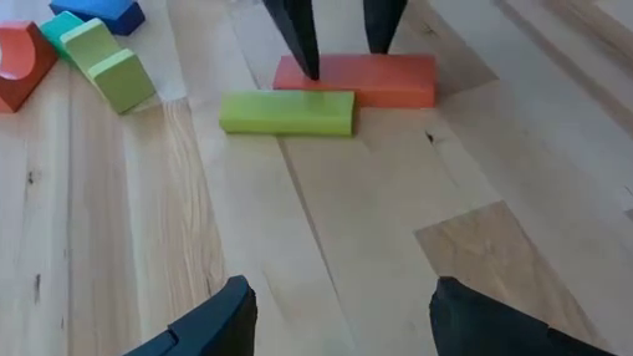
Q1. Sweeping a ruler's edge bottom-to-top across the picture, which object does it meet first, the green block at (65, 23) or the lime-green block at (289, 111)?
A1. the lime-green block

Q2. If the arm picks up objects in order from the left of the image to the right, which does it grab first, the blue block at (120, 23) or the lime-green block at (289, 111)?
A2. the blue block

Q3. To decrease the gap between the green block at (65, 23) and the lime-green block at (289, 111) by moving only the green block at (65, 23), do I sweep it right or left in the image?
A3. right

Q4. Suppose the green block at (65, 23) stays put and the gripper edges right from the camera's view. Does the gap between them shrink?
A4. no

